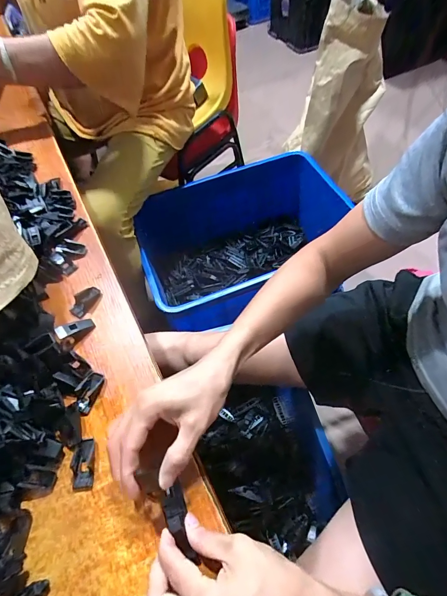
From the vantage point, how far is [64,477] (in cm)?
29.9

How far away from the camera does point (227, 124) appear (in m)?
1.035

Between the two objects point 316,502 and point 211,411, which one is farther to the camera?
point 316,502

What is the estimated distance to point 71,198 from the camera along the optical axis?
50.6 cm

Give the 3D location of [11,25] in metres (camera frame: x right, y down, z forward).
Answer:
(-0.631, -0.812, 0.980)

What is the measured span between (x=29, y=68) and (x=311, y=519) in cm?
103.1

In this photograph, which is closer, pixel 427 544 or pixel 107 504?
pixel 107 504

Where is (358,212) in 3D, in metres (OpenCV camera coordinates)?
(0.149, -0.095, 0.350)

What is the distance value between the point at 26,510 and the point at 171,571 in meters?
0.152

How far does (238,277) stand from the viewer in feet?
3.223

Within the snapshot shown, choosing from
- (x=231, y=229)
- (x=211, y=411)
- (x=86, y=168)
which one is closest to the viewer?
(x=211, y=411)

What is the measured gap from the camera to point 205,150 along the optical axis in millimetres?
1017

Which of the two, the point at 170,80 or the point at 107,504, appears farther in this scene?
the point at 170,80

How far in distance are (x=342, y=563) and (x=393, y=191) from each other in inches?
16.96

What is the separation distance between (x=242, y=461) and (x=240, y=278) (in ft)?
1.662

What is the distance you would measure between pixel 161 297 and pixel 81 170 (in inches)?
35.14

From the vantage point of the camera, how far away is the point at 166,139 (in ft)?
2.603

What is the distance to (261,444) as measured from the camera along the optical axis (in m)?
0.764

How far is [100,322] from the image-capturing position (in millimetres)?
389

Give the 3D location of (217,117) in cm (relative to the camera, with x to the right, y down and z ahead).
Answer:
(-1.8, -54.6, 97.9)

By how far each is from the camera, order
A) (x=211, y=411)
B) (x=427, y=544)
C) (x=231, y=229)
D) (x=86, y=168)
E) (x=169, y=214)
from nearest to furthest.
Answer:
(x=211, y=411)
(x=427, y=544)
(x=169, y=214)
(x=231, y=229)
(x=86, y=168)

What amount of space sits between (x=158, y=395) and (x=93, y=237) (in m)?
0.292

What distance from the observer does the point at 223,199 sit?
41.15 inches
